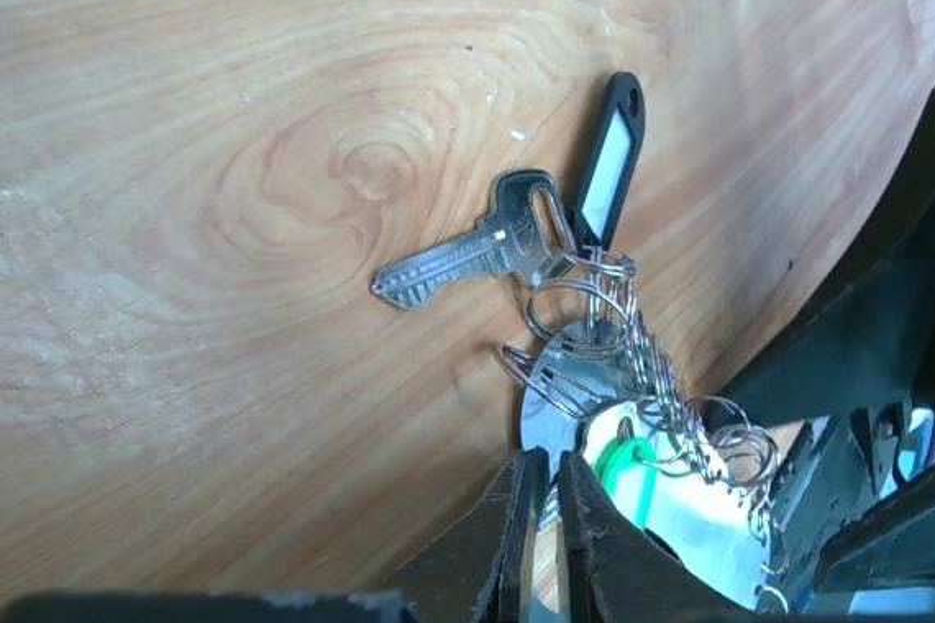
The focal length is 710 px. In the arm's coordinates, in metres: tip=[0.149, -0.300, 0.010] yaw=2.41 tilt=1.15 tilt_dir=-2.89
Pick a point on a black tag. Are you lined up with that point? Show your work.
Black tag: pixel (606, 140)
Spot straight below the gripper: (518, 463)
Error right in the picture: about 0.023 m
Error up in the picture: about 0.075 m
Picture right, in the arm's axes = (cos(yaw), sin(yaw)) = (cos(2.41), sin(2.41)) = (-0.744, 0.668)
Picture up, in the arm's axes = (-sin(yaw), cos(yaw)) = (-0.668, -0.744)
Move = error right * picture right + error up * picture up = 0.023 * (-0.744, 0.668) + 0.075 * (-0.668, -0.744) = (-0.067, -0.040) m
New position = tip + move = (0.149, -0.300) + (-0.067, -0.040) = (0.082, -0.340) m
Distance to move = sqrt((-0.067)^2 + (-0.040)^2) = 0.078 m
Lined up (within 0.02 m)? 0.078 >= 0.02, so no
